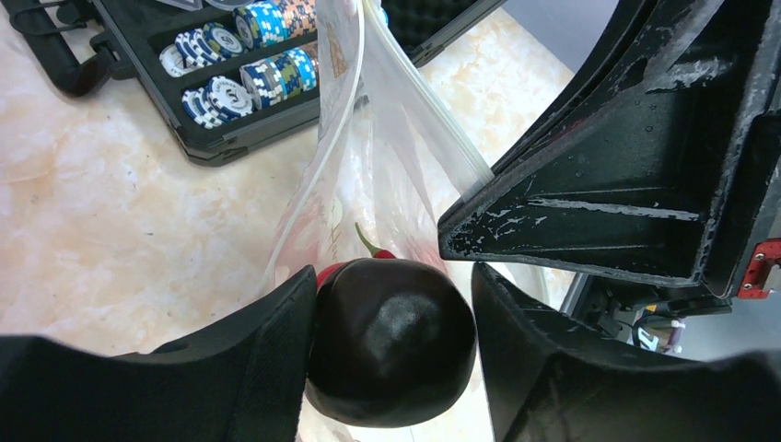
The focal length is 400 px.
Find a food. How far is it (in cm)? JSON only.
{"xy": [391, 358], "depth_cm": 12.1}
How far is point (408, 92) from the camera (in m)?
0.122
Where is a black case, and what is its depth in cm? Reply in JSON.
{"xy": [142, 23], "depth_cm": 32.6}
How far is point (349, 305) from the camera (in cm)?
12.8
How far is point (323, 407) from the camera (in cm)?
13.0
